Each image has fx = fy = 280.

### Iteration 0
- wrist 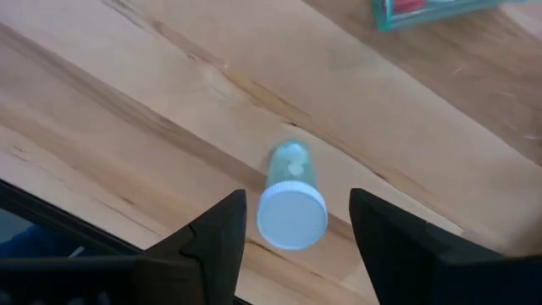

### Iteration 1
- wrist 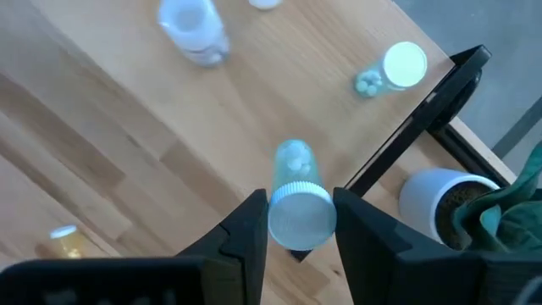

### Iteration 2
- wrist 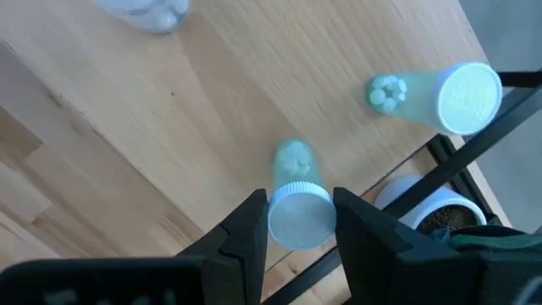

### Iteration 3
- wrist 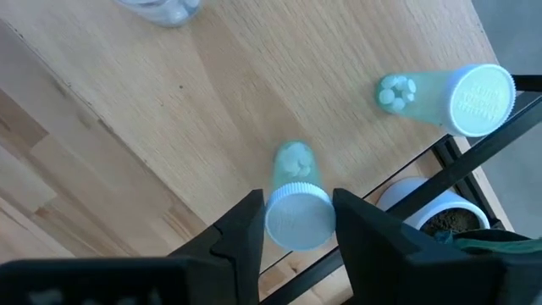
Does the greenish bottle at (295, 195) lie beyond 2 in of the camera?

yes

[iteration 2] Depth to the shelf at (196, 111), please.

roughly 5.8 in

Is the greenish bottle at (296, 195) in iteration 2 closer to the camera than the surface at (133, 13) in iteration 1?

yes

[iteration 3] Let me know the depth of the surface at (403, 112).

roughly 5.9 in

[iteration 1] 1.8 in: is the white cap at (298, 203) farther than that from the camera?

yes

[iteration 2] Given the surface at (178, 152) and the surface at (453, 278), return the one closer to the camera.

the surface at (453, 278)

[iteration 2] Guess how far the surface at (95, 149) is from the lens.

roughly 11.2 in

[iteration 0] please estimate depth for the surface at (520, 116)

roughly 5.6 in

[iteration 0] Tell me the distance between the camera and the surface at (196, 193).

roughly 6.6 in

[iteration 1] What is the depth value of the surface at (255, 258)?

roughly 3.0 in

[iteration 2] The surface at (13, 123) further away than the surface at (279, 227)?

yes

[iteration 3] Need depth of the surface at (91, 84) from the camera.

roughly 5.4 in

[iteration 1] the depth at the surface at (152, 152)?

roughly 14.4 in

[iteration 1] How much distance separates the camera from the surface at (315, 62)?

roughly 8.8 in

